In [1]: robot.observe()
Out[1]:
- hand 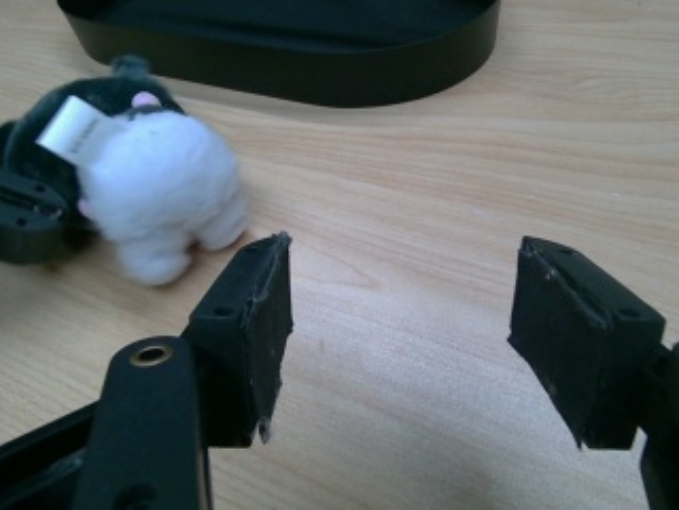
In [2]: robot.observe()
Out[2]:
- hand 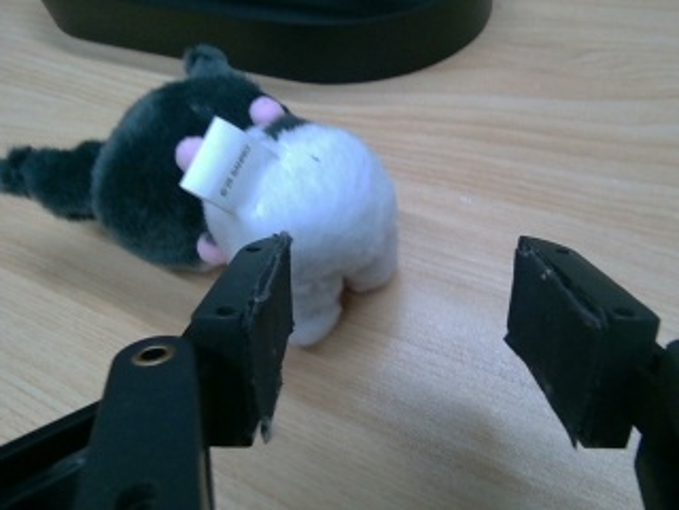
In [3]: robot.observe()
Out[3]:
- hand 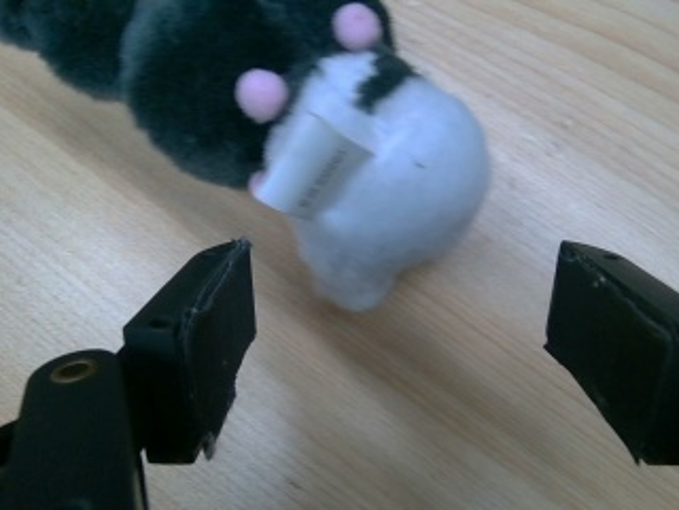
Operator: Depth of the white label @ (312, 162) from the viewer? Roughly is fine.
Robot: The white label @ (312, 162) sits about 8 cm away.
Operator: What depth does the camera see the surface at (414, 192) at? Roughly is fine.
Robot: About 9 cm from the camera.
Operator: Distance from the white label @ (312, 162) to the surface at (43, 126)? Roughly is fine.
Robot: Roughly 12 cm.
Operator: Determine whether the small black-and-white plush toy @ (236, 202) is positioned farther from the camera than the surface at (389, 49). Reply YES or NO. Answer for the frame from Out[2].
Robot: NO
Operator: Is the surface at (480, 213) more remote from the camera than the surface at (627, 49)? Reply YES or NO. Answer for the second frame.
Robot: NO
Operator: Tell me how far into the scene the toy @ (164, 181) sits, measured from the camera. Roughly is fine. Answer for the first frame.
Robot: It's 15 cm away.
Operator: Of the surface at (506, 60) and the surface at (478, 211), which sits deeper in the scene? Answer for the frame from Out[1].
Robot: That would be the surface at (506, 60).
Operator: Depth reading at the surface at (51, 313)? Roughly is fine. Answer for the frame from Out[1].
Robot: It's about 18 cm away.
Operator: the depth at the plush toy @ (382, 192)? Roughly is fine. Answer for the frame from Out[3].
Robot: 9 cm from the camera.
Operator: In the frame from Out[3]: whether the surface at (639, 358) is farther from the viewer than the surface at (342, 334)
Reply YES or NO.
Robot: NO
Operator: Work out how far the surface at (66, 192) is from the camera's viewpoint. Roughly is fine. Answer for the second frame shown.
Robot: The depth is 15 cm.
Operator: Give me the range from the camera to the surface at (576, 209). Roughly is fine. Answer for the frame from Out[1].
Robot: The surface at (576, 209) sits about 17 cm away.
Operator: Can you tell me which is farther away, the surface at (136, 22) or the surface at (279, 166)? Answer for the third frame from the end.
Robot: It would be the surface at (136, 22).
